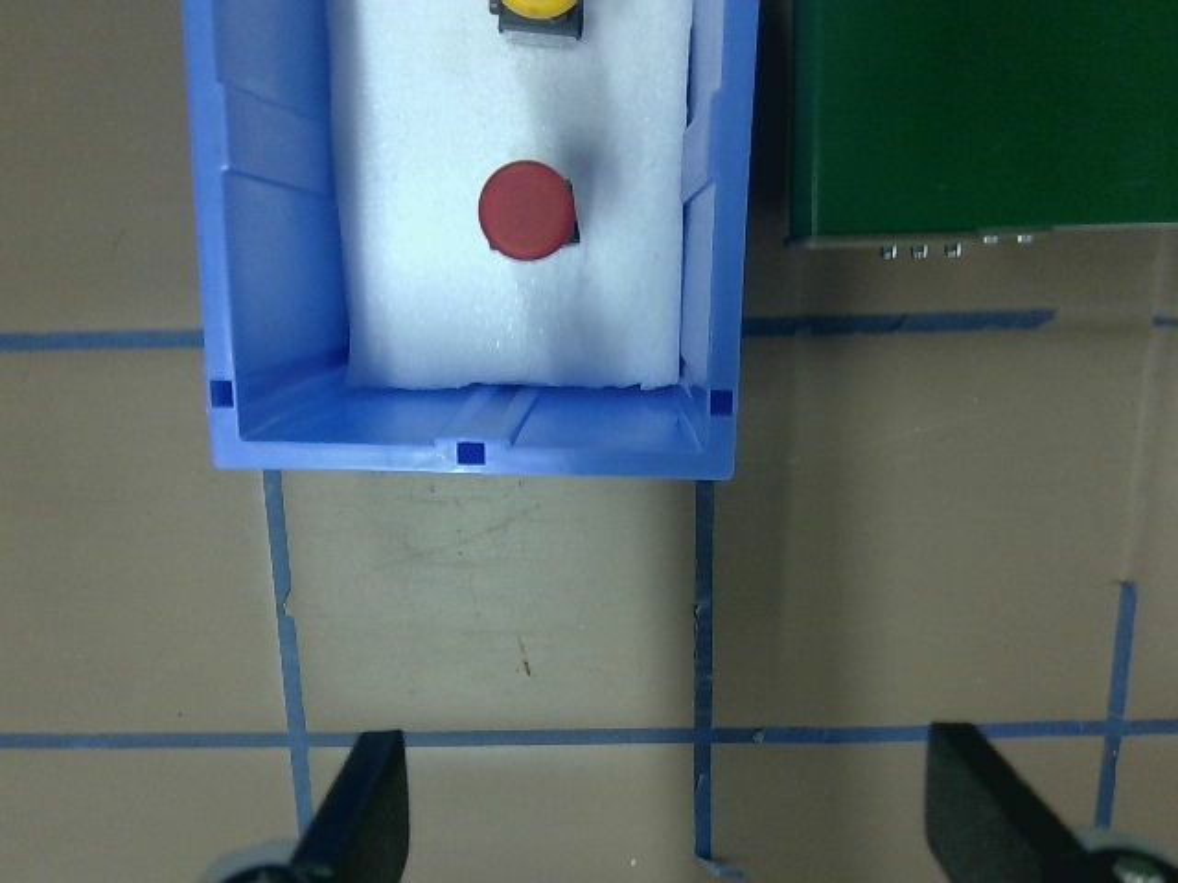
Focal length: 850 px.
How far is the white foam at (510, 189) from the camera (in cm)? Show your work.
True size ~ 15.7 cm
Edges: (510, 43), (510, 381)
Apparent size = 381 - 43 = 338 px
Depth = focal length * true size / apparent size = 850 * 15.7 / 338 = 39.5 cm
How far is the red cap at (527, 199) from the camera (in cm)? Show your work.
True size ~ 3.8 cm
Edges: (527, 160), (527, 260)
Apparent size = 260 - 160 = 100 px
Depth = focal length * true size / apparent size = 850 * 3.8 / 100 = 32.3 cm
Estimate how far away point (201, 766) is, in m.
0.506
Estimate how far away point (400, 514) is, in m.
0.473
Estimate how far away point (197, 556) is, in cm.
48.0
